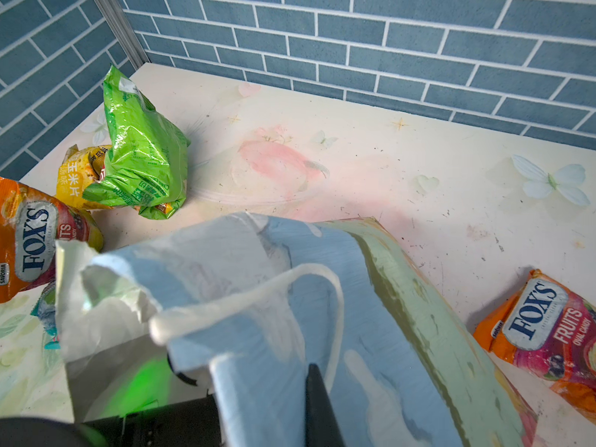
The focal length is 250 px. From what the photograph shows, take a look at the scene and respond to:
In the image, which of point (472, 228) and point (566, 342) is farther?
point (472, 228)

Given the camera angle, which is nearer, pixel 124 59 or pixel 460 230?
pixel 460 230

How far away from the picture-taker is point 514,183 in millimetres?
408

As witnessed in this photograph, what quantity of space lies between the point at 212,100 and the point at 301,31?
0.232 metres

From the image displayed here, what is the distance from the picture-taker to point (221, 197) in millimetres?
435

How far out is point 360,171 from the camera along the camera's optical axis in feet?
1.445

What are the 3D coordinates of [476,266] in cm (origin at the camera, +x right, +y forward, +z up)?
(24.7, 34.7, -5.5)

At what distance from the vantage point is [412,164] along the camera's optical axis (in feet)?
1.446

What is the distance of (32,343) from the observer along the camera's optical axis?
0.339 m

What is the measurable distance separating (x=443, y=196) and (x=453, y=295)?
0.152m

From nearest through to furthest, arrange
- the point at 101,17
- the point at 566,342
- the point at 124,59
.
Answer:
the point at 566,342, the point at 101,17, the point at 124,59

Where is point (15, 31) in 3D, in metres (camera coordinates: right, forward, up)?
(-0.519, 0.473, 0.328)

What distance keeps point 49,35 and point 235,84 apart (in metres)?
0.367

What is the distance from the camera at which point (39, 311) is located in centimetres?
30.9

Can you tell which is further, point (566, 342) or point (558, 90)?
point (558, 90)

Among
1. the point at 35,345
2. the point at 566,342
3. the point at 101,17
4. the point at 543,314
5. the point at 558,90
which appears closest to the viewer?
the point at 566,342

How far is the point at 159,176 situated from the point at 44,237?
15.4cm

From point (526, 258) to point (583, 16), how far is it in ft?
0.987

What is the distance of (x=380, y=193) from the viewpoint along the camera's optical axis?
1.367ft

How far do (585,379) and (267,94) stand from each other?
2.054ft

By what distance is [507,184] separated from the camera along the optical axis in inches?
16.05

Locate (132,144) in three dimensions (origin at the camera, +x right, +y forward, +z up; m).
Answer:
(-0.231, 0.355, 0.103)

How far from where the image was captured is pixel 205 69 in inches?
25.31
